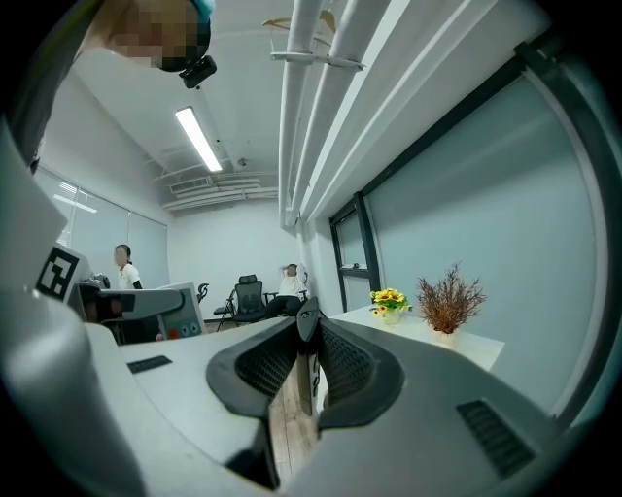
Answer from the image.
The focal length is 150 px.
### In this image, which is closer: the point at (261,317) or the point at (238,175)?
The point at (261,317)

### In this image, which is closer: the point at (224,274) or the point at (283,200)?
The point at (283,200)

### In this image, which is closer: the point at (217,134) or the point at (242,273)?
The point at (217,134)

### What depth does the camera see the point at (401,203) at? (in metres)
About 1.04m

